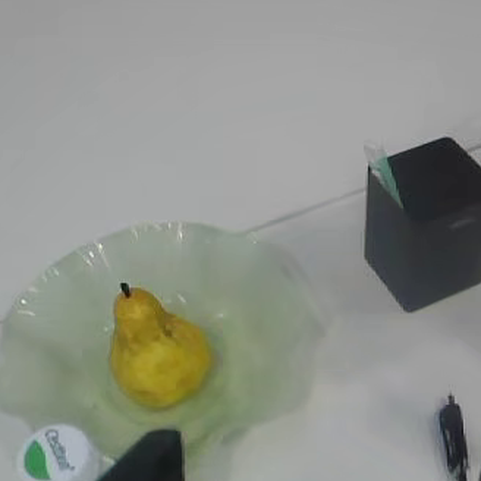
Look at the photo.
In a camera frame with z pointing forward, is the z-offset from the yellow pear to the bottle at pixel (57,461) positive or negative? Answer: negative
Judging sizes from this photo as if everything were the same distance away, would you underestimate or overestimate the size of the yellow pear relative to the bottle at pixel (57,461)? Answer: underestimate
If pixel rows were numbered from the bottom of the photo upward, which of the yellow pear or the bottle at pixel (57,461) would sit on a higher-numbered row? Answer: the yellow pear
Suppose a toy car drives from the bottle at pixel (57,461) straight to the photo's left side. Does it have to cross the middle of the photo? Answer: no
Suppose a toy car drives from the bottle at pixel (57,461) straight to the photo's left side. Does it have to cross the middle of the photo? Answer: no
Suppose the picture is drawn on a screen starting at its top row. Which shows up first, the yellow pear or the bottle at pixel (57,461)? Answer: the yellow pear
